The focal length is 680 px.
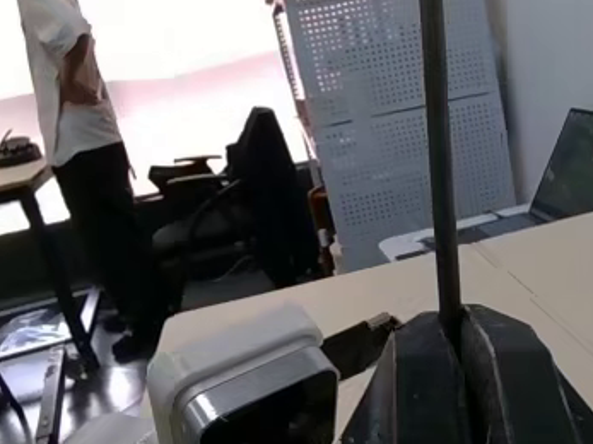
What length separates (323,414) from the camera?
0.188 metres

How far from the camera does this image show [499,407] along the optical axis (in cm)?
6.7

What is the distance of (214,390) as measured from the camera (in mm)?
172

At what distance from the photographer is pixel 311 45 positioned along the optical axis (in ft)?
5.466

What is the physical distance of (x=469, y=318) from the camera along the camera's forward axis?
91mm

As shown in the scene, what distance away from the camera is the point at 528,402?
67 mm

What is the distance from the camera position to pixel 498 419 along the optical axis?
2.61 inches

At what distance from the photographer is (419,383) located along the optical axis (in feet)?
0.238

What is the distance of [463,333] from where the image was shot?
9.0 centimetres
